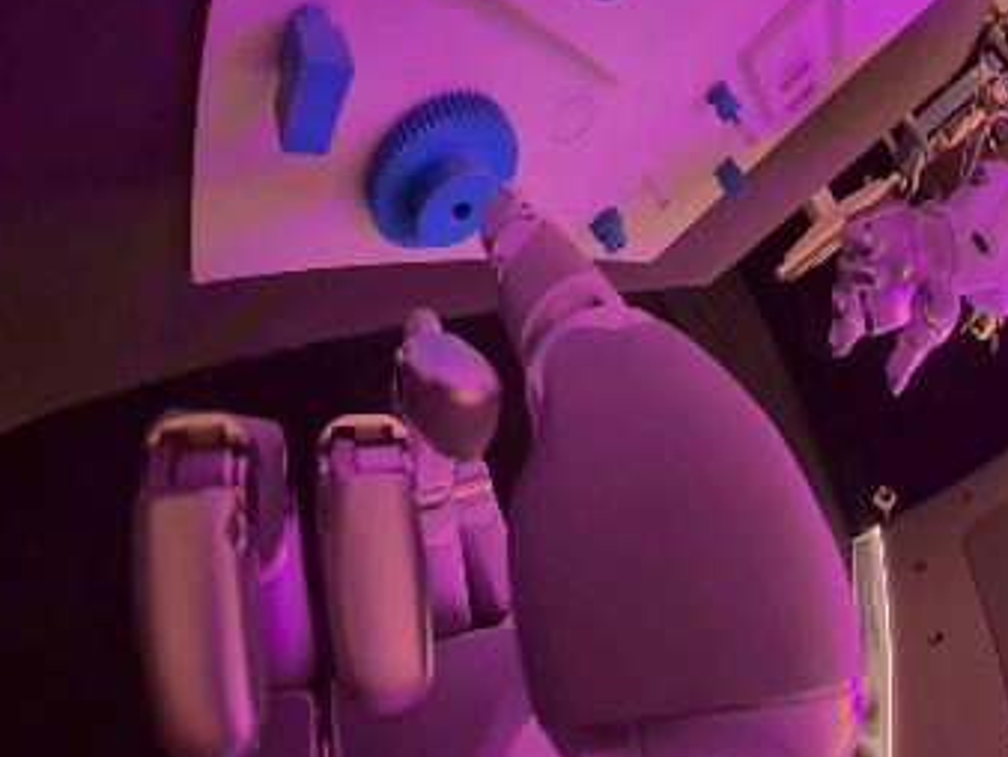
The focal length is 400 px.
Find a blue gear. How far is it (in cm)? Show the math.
Position in the image: (427, 183)
Edges: (392, 239), (488, 99)
Apparent size = √((488 - 392)² + (239 - 99)²) = 170 px
Actual size ≈ 5.5 cm
Depth = focal length · actual size / apparent size = 400 · 5.5 / 170 = 12.9 cm
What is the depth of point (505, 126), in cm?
13.4
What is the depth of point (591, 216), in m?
0.253
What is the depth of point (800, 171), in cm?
41.6
